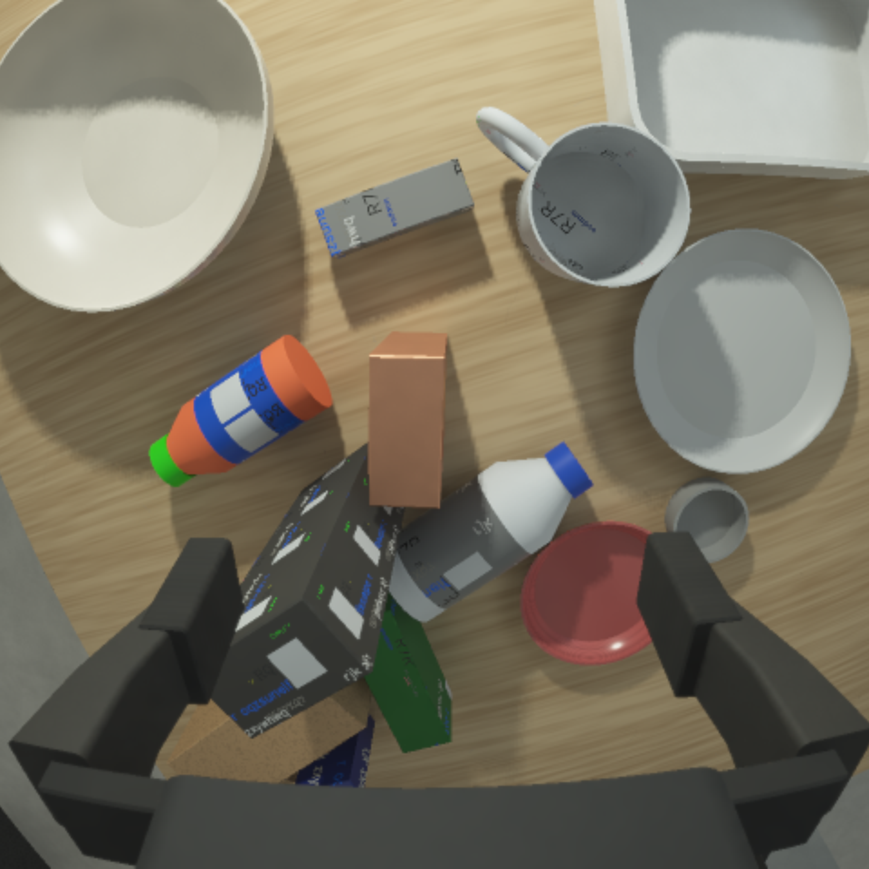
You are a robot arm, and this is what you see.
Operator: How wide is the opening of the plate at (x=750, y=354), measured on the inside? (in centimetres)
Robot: 14
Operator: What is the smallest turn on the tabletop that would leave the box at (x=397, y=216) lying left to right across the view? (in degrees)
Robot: 20
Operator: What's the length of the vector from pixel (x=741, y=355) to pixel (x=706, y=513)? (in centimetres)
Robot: 10
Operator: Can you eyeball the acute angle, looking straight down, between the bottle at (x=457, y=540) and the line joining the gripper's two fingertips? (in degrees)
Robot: 36
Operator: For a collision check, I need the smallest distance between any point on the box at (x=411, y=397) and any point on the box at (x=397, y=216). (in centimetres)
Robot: 5
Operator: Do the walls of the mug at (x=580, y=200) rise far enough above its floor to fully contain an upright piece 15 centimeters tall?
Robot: no
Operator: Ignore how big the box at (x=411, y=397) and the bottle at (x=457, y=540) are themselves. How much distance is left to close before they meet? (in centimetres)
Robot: 2
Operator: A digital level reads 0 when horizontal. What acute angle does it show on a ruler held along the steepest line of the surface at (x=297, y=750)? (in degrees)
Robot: 0
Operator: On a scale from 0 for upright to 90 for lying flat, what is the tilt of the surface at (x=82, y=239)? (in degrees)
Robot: 58
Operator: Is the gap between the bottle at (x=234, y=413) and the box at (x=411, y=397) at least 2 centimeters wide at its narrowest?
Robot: yes
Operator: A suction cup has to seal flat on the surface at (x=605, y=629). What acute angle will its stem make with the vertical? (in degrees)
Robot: 1
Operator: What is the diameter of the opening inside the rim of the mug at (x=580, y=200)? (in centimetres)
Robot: 7
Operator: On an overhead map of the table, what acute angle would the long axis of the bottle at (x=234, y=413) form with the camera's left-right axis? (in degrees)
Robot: 31
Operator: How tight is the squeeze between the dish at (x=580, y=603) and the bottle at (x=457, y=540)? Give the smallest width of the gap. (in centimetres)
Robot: 1
